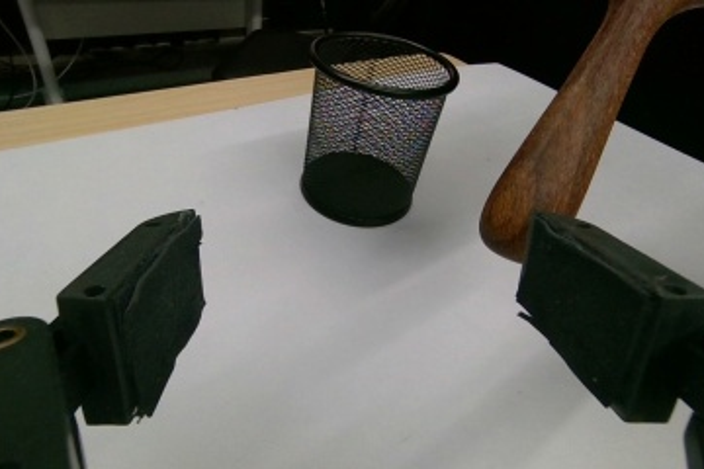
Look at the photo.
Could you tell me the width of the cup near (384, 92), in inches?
2.9in.
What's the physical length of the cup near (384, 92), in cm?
12.6cm.
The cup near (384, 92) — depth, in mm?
222mm.
